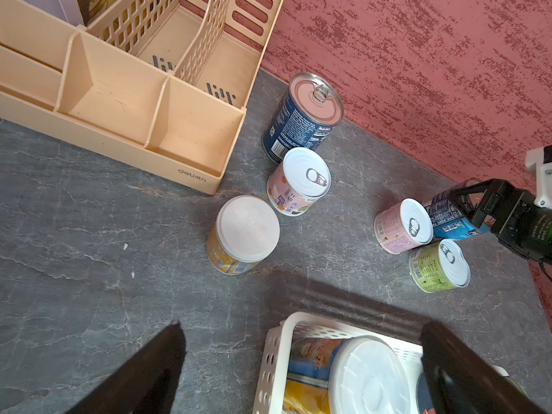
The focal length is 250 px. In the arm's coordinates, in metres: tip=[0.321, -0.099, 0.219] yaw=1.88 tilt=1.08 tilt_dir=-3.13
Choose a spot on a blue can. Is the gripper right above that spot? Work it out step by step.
Blue can: at (444, 220)
Where the gripper would land: (204, 345)
Gap right in the image ≈ 0.336 m
Gap up in the image ≈ 0.169 m
Image right, in the arm's axes = (cos(yaw), sin(yaw)) = (cos(1.88), sin(1.88)) = (-0.304, 0.953)
Image up, in the arm's axes = (-sin(yaw), cos(yaw)) = (-0.953, -0.304)
Move = gap right · image right + gap up · image up = 0.336 · (-0.304, 0.953) + 0.169 · (-0.953, -0.304) = (-0.263, 0.269) m
Goal = tip + move = (0.321, -0.099) + (-0.263, 0.269) = (0.058, 0.170) m
Distance to move = √((-0.263)² + 0.269²) = 0.376 m
Lined up (within 0.02 m)? 0.376 ≥ 0.02, so no
